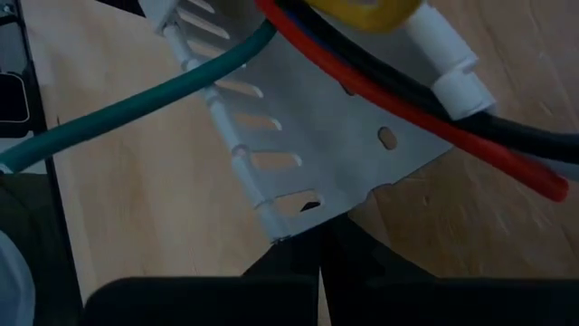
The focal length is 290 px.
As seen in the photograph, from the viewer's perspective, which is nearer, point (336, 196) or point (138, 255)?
point (336, 196)

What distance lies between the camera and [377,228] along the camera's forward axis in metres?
0.108

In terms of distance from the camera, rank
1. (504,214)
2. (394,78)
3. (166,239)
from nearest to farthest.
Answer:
1. (394,78)
2. (504,214)
3. (166,239)

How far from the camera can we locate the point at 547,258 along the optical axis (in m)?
0.080

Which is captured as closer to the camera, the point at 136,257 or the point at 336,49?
the point at 336,49

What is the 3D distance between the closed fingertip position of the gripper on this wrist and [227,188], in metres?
0.063

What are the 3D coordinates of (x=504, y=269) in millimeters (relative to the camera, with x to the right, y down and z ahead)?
(63, 31, 86)

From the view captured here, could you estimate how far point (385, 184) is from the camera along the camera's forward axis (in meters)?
0.103

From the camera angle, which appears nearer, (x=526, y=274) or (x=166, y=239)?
(x=526, y=274)

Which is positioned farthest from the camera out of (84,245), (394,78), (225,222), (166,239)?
(84,245)

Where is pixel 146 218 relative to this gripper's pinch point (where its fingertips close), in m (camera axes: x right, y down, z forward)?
(-0.108, 0.018, 0.088)

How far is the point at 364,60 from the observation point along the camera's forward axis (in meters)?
0.067

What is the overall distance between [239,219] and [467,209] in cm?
10.1

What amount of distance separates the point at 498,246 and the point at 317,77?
8.1 cm

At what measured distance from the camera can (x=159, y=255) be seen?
187mm

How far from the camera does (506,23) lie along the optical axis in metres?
0.088

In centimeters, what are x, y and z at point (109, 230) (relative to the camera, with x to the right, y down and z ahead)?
(-13.9, 5.1, 22.3)

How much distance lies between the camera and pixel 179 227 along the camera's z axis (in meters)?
0.176

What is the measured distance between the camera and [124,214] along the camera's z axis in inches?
8.36

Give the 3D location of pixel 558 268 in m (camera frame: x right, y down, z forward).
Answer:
(0.073, 0.028, 0.079)

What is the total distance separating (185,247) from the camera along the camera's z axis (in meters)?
0.172

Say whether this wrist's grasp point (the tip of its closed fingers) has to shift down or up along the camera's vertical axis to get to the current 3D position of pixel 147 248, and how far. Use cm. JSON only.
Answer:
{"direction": "down", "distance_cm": 3.8}

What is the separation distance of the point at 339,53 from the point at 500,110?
57 mm

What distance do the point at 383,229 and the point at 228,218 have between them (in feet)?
0.265

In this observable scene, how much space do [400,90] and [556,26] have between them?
5.7cm

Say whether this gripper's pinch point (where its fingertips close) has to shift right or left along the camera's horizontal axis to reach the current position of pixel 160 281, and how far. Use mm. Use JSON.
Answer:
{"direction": "left", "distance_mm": 26}

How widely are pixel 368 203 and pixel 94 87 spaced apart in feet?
0.761
